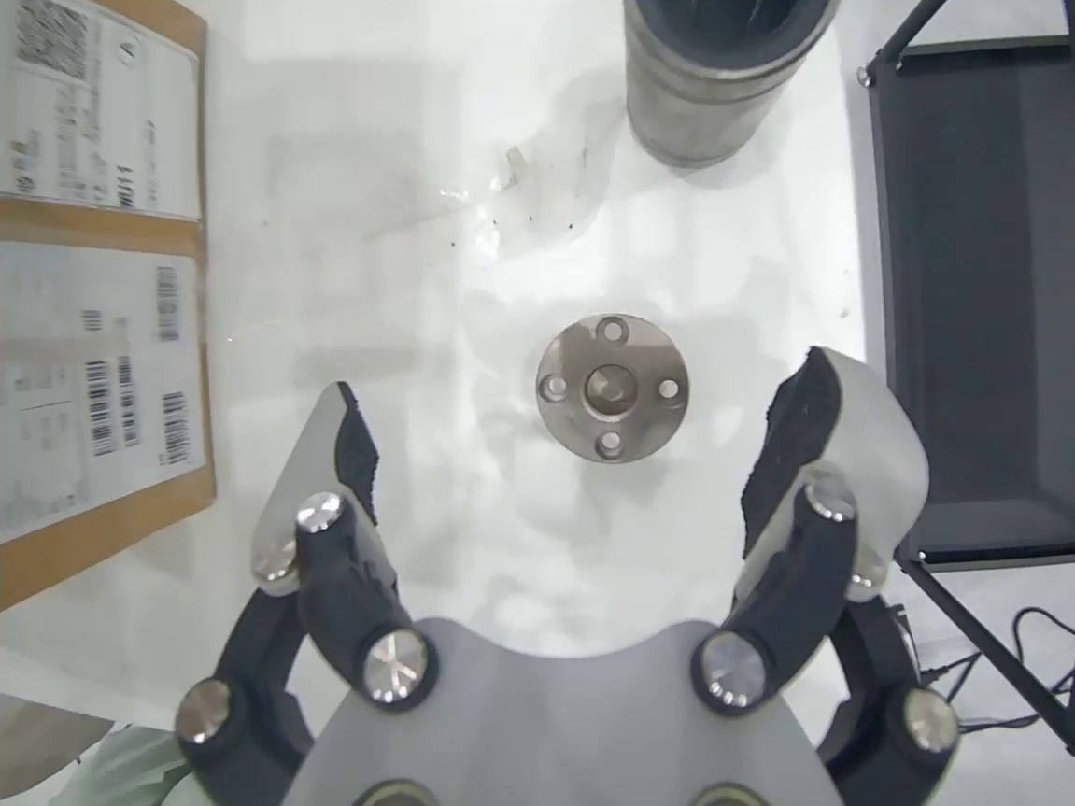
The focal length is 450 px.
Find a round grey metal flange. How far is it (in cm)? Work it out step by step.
Pixel: (612, 379)
Endpoints: (535, 388), (688, 388)
Size in pixels = 688 - 535 = 153 px
Physical size: about 5.4 cm
Depth = focal length * physical size / size in pixels = 450 * 5.4 / 153 = 15.9 cm
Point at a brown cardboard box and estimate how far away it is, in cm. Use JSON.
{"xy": [106, 431], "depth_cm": 16.7}
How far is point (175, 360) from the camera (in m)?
0.196
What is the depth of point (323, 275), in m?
0.198
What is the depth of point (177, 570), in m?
0.232
